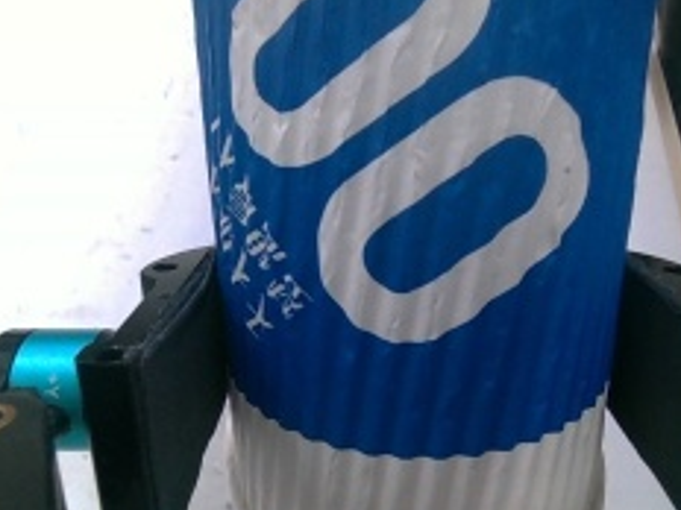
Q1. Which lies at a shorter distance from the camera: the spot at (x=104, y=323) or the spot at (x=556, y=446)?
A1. The spot at (x=556, y=446).

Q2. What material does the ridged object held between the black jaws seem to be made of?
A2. Paper

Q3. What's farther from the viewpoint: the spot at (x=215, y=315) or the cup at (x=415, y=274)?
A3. The spot at (x=215, y=315).

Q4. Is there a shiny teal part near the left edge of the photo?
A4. Yes, there is.

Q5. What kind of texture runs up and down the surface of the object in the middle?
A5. Vertical ridges

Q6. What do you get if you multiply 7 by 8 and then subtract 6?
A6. You get 50, because 7 times 8 is 56 and 56 minus 6 is 50.

